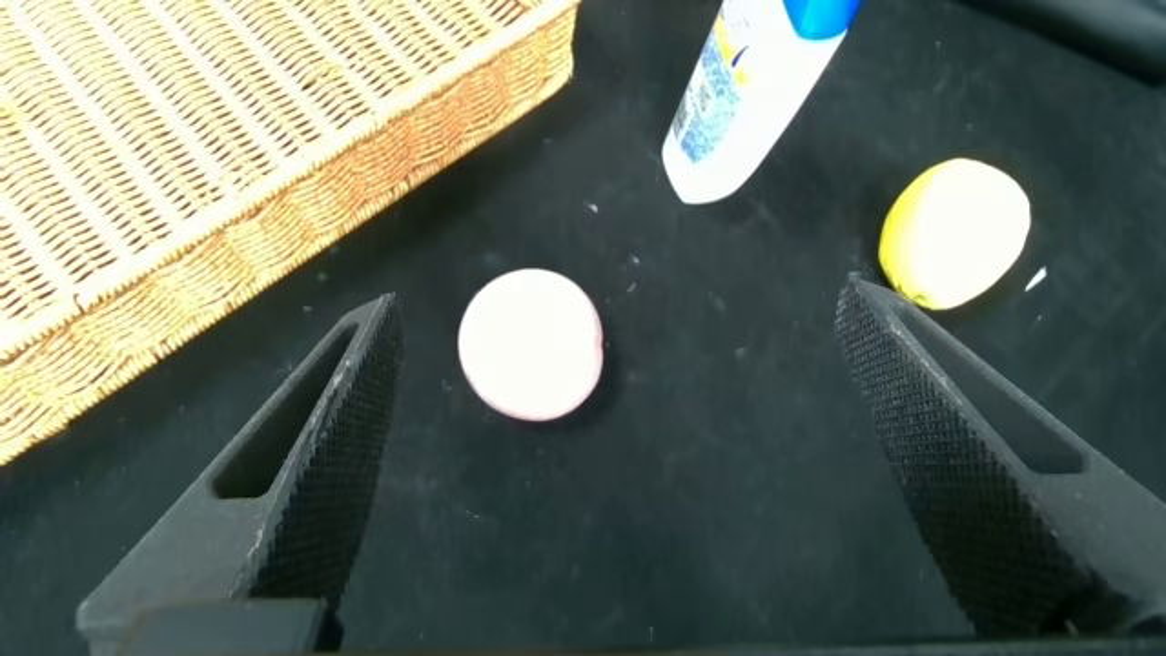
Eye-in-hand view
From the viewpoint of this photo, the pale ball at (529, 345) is 10.2 inches away.
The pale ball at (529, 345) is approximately 2.5 inches in width.
